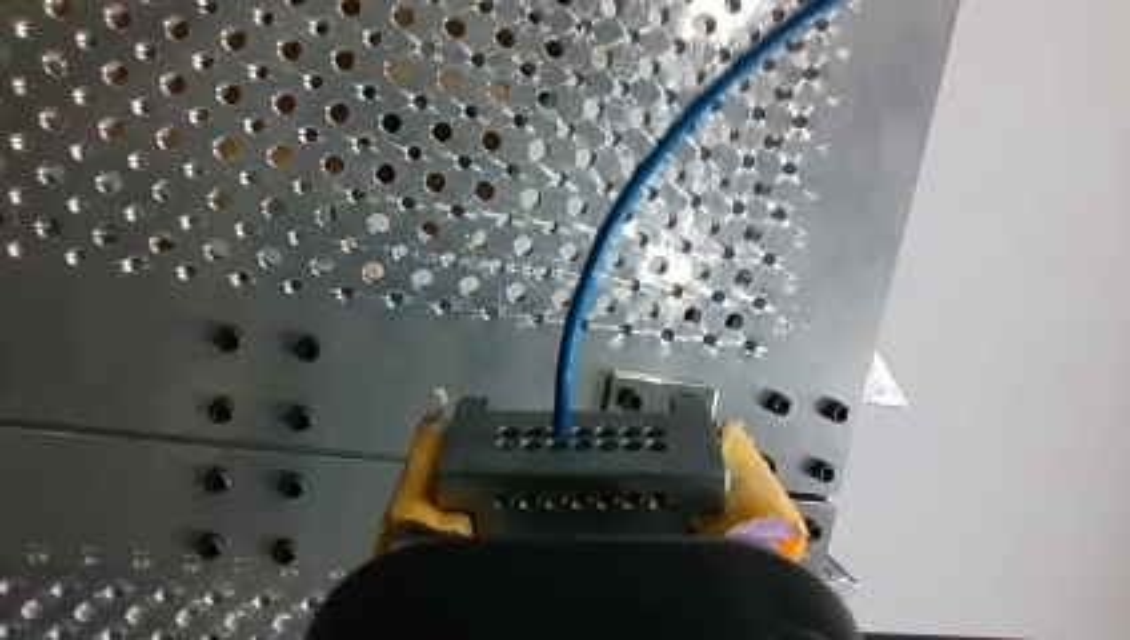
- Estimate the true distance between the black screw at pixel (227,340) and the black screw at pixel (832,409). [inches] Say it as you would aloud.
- eleven inches
